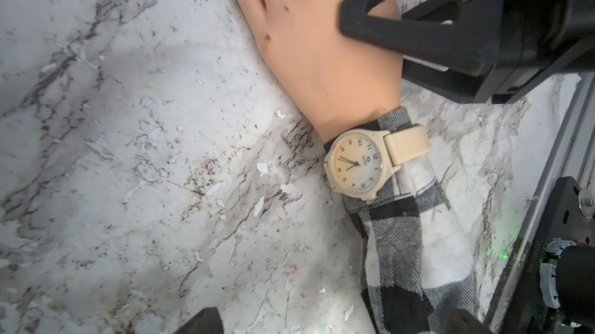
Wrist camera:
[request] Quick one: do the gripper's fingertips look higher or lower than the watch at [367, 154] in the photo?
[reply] In the photo, the gripper's fingertips appear lower than the watch at [367, 154].
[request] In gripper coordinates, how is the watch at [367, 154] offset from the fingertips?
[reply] My fingers reach the watch at [367, 154] once I move 1.9 cm to the right, 4.4 cm up and 5.6 cm forward.
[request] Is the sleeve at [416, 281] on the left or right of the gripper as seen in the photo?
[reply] Relative to my fingers, the sleeve at [416, 281] is on my right.
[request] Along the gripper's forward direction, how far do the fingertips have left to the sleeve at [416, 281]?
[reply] Moving straight along its axis, the tool tip reaches the level of the sleeve at [416, 281] after 2.9 cm.
